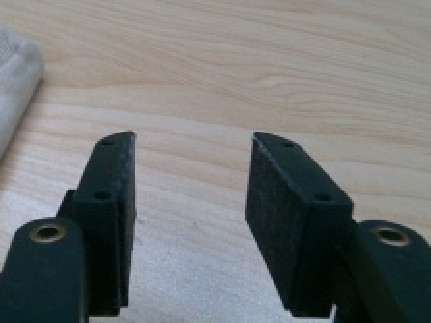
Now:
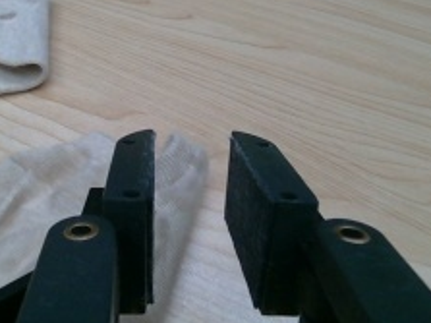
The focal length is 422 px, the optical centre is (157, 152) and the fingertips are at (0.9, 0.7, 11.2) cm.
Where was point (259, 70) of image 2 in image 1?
out of view
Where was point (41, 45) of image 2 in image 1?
out of view
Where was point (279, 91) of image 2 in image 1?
[127, 5]
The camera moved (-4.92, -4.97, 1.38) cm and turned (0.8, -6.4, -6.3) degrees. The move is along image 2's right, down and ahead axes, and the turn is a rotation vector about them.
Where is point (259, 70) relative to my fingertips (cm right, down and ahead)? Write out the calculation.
Match in image 1: out of view, so can't triangulate
Estimated depth ≈ 24.7 cm
Right of the camera = (x − centre x) × depth / focal length = (259 − 157) × 24.7 / 422 = 6.0 cm
Down from the camera = (y − centre y) × depth / focal length = (70 − 152) × 24.7 / 422 = -4.8 cm
Offset = (right, down, depth) − fingertips = (6.0, -4.8, 24.7) − (0.9, 0.7, 11.2) = (5.1, -5.5, 13.5) cm
Would the fingertips close on that exact spot? no
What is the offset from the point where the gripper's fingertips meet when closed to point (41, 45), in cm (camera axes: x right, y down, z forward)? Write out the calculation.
Match in image 1: out of view, so can't triangulate
Estimated depth ≈ 22.9 cm
Right of the camera = (x − centre x) × depth / focal length = (41 − 157) × 22.9 / 422 = -6.3 cm
Down from the camera = (y − centre y) × depth / focal length = (45 − 152) × 22.9 / 422 = -5.8 cm
Offset = (right, down, depth) − fingertips = (-6.3, -5.8, 22.9) − (0.9, 0.7, 11.2) = (-7.2, -6.5, 11.7) cm
Would the fingertips close on that exact spot? no
